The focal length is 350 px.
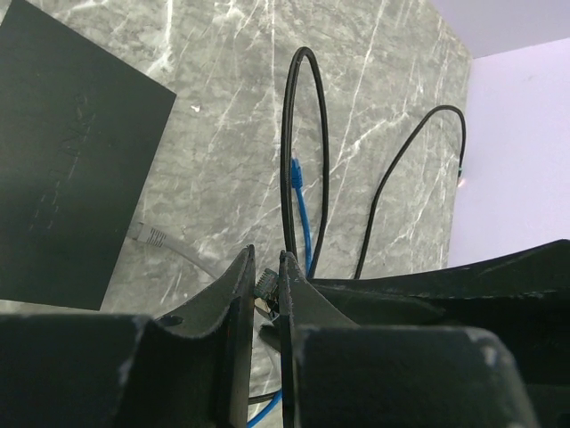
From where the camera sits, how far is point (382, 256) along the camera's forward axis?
0.52 meters

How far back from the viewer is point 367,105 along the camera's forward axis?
461mm

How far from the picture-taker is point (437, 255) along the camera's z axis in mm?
671

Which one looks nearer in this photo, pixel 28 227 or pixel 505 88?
pixel 28 227

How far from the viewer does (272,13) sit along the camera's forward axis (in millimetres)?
335

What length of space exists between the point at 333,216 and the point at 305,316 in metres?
0.36

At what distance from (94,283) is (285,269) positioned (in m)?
0.16

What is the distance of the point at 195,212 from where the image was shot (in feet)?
0.97

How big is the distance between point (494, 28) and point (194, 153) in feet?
2.05

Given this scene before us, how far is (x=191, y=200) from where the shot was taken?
294mm

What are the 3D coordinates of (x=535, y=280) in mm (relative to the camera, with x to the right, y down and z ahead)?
(88, 22, 120)

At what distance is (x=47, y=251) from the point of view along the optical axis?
0.20 meters

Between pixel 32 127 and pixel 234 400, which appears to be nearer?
pixel 234 400

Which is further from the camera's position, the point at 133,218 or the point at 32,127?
the point at 133,218

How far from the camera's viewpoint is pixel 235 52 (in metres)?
0.31

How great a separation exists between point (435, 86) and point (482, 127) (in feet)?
0.61

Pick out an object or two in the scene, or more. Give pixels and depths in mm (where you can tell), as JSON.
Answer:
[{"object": "clear network plug", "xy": [264, 287]}, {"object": "black switch", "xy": [62, 169], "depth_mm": 205}]

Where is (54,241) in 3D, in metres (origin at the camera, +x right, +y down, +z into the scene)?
(-0.136, 0.015, 0.205)
